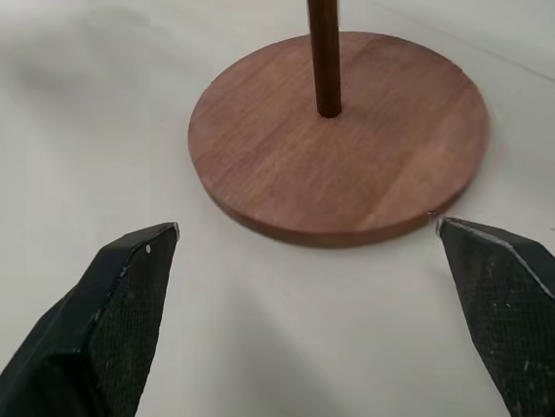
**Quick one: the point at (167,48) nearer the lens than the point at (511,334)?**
No

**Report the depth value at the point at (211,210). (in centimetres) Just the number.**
18.2

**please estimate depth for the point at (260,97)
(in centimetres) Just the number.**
21.4

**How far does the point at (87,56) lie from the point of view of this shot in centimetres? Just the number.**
28.2

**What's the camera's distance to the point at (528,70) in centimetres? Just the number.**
22.3

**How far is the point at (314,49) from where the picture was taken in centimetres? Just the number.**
16.4

